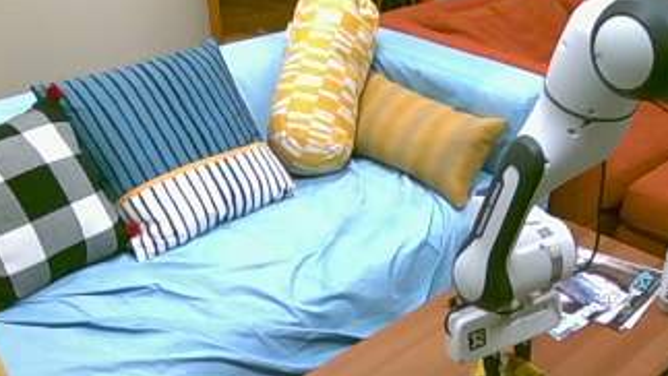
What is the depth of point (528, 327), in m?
1.270
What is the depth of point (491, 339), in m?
1.240
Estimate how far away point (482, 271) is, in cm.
105.3
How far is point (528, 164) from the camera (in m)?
0.957
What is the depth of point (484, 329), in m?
1.231
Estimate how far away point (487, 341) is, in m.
1.237
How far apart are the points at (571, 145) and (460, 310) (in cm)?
34.6
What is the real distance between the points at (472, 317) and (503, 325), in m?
0.062
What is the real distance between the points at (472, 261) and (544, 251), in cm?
10.0
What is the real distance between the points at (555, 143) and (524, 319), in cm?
37.6
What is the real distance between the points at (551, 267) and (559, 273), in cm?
2.2
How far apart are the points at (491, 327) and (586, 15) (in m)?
0.498
